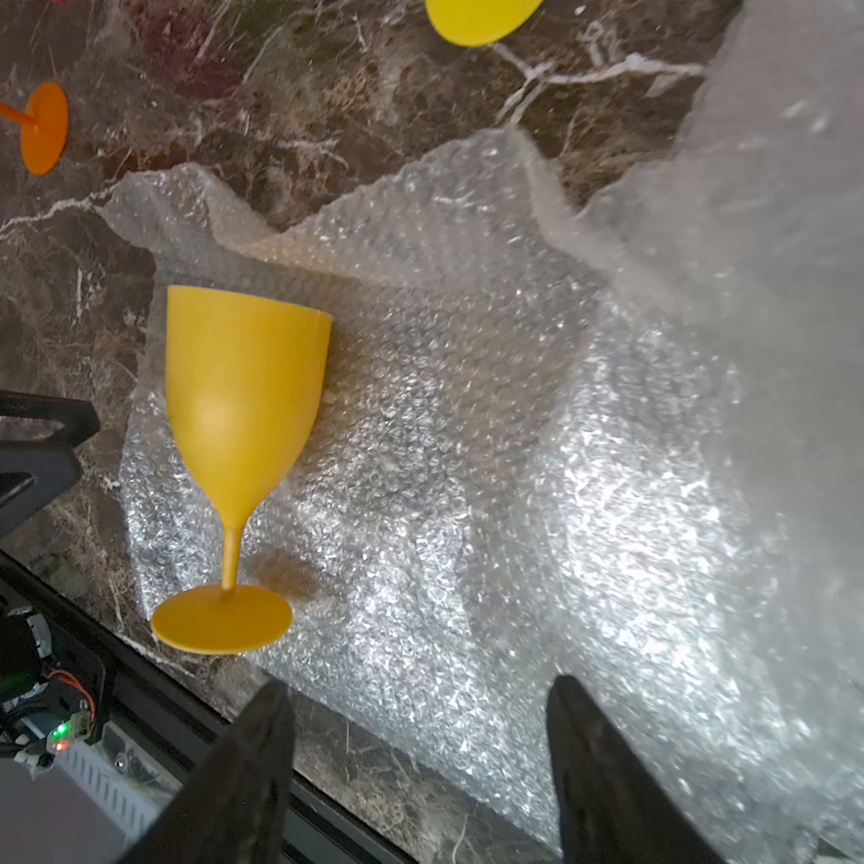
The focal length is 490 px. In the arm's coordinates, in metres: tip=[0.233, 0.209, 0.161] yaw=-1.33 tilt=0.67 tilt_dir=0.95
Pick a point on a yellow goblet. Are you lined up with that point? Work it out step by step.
Yellow goblet: at (245, 346)
Where the gripper would land if it went straight down: (565, 554)
Gap right in the picture: about -0.134 m
Gap up in the picture: about 0.090 m
Picture right, in the arm's axes = (cos(yaw), sin(yaw)) = (cos(-1.33), sin(-1.33)) = (0.238, -0.971)
Picture up, in the arm's axes = (-sin(yaw), cos(yaw)) = (0.971, 0.238)
Move = gap right * picture right + gap up * picture up = -0.134 * (0.238, -0.971) + 0.090 * (0.971, 0.238) = (0.055, 0.152) m
New position = tip + move = (0.233, 0.209) + (0.055, 0.152) = (0.288, 0.361) m
Length of the move = sqrt(0.055^2 + 0.152^2) = 0.162 m
Lined up (within 0.02 m)? 0.162 >= 0.02, so no
